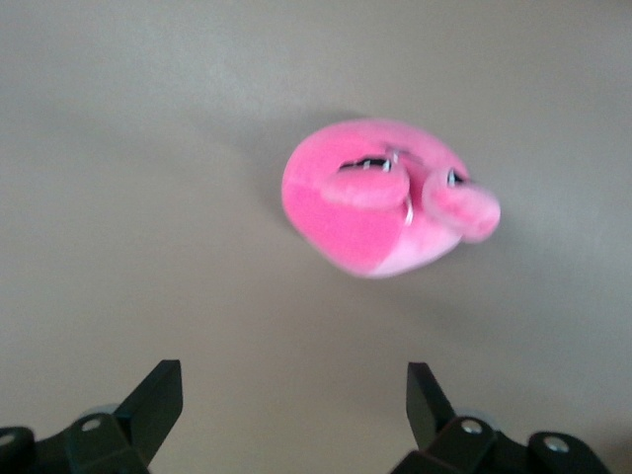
deeper object, point [157, 310] vs point [447, 93]	Point [157, 310].
point [437, 103] depth from viewpoint	41.3 centimeters.
point [52, 51]-point [605, 441] closer to camera	Point [52, 51].
point [516, 457] z-depth	9.8 centimeters.
